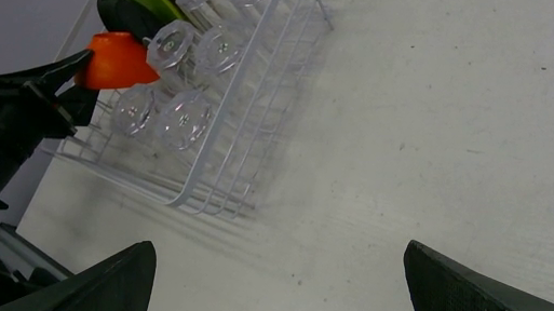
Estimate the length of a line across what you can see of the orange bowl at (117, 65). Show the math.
Real size ≈ 7.3 cm
Edge pixels: (114, 32), (117, 88)
Apparent size = √((117 − 114)² + (88 − 32)²) = 56 px
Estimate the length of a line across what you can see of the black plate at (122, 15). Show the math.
Real size ≈ 4.1 cm
Edge pixels: (122, 30), (136, 2)
Apparent size = √((136 − 122)² + (30 − 2)²) = 31 px
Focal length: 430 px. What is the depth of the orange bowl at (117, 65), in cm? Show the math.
Depth = focal length × real size / apparent size = 430 × 7.3 / 56 = 56.1 cm
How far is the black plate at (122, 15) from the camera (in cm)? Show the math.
Depth = focal length × real size / apparent size = 430 × 4.1 / 31 = 56.9 cm
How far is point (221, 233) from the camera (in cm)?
48.0
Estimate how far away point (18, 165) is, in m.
0.482
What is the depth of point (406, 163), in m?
0.390
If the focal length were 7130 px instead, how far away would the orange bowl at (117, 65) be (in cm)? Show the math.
Depth = focal length × real size / apparent size = 7130 × 7.3 / 56 = 929.4 cm
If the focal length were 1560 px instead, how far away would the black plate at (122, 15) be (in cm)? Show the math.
Depth = focal length × real size / apparent size = 1560 × 4.1 / 31 = 206.3 cm
